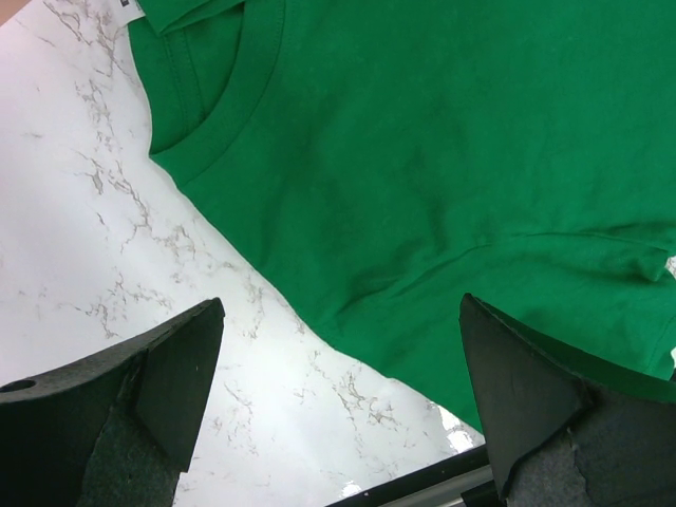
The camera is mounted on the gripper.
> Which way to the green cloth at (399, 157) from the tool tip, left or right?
right
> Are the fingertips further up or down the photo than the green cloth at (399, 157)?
down
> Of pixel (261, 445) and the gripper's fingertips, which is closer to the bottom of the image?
pixel (261, 445)
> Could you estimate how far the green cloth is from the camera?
22.5 centimetres
